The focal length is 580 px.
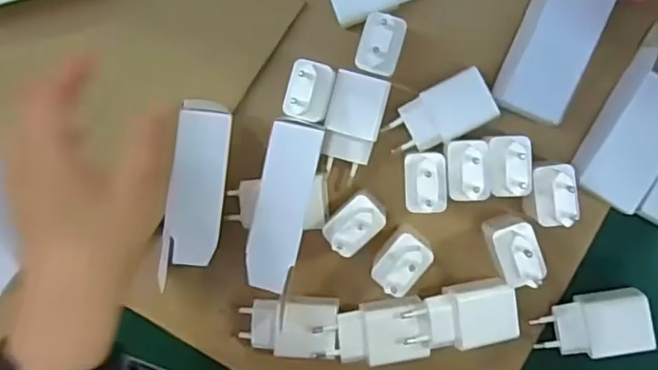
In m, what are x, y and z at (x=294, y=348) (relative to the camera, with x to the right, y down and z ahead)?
(-0.024, 0.114, 0.420)

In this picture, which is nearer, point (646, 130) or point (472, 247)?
point (646, 130)

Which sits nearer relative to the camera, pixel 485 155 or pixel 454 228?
pixel 485 155

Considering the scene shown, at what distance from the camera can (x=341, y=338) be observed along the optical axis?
1.364 feet

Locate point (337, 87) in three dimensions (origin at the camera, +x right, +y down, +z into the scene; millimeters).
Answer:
(6, -70, 404)

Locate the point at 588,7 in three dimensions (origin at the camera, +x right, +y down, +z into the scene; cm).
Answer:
(16.9, -11.5, 35.8)

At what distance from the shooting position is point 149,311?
43.8 centimetres

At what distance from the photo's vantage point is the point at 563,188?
1.148 ft

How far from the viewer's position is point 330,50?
43.1 centimetres

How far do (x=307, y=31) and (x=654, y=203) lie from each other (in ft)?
0.887

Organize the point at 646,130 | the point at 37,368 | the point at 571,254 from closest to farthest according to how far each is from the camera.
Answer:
the point at 37,368 < the point at 646,130 < the point at 571,254

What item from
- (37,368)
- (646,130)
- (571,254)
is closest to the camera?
(37,368)

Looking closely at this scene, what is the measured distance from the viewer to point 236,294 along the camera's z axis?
450 millimetres

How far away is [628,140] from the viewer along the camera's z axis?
379mm

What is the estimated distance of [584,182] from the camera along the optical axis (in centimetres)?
38.4

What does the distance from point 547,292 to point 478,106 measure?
0.147m

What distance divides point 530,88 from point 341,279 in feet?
0.642

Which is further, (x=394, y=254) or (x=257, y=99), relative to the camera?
(x=257, y=99)

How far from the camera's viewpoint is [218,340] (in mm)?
450

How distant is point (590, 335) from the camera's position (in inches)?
16.03

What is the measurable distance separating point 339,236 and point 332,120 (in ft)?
0.277

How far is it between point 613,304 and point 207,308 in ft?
0.961

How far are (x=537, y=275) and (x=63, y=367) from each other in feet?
0.877
